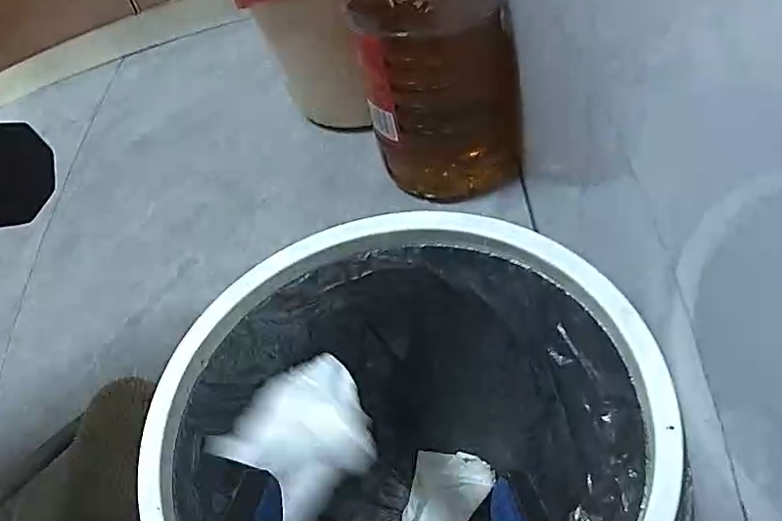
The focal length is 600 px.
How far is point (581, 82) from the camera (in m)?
0.32
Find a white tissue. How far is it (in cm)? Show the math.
Position in the image: (300, 429)
Endpoints: (258, 391), (343, 475)
Apparent span = sqrt((343 - 258)^2 + (475 - 391)^2) = 120 px
True span: about 6.7 cm
Depth = focal length * true span / apparent span = 600 * 6.7 / 120 = 33.5 cm
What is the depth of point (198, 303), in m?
0.66
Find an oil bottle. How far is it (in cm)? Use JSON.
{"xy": [426, 14], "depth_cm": 49.2}
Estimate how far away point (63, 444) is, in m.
0.59
